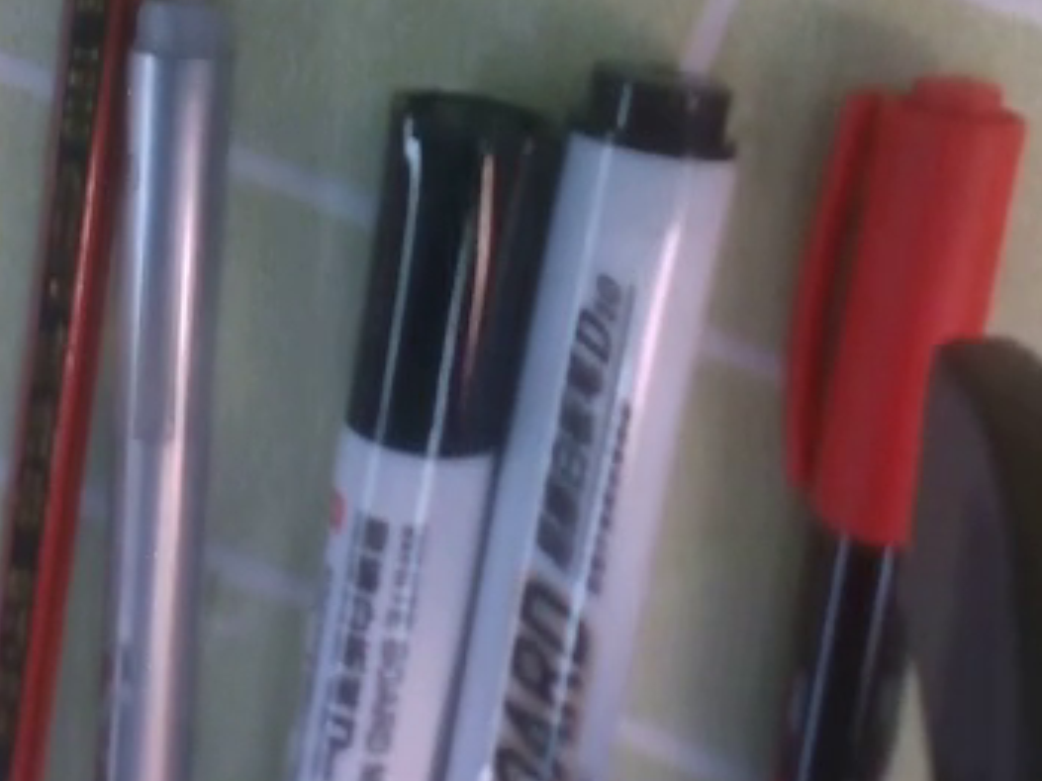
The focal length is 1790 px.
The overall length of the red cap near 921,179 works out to 4.1cm.
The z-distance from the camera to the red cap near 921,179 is 15.3cm.
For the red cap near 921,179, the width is 1.6cm.
